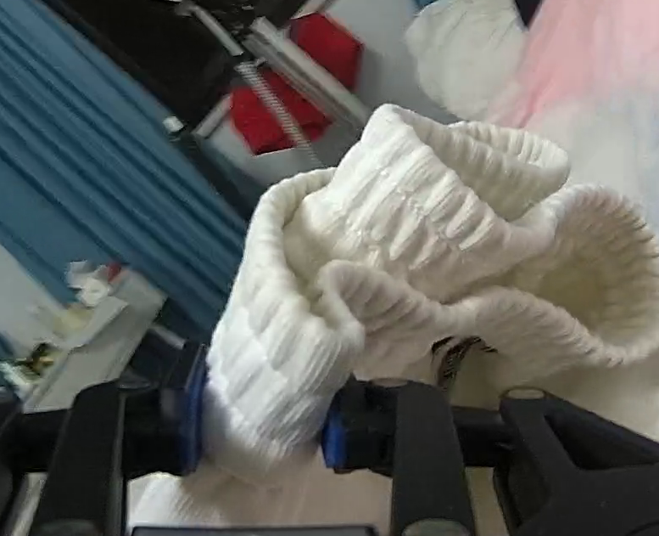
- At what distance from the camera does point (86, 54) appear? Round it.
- ~176 centimeters
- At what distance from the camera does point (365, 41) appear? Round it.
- ~163 centimeters
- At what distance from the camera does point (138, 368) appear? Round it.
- ~231 centimeters
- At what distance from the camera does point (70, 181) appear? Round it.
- ~200 centimeters
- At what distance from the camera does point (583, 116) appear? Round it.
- ~44 centimeters
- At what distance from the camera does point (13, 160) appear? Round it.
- ~202 centimeters
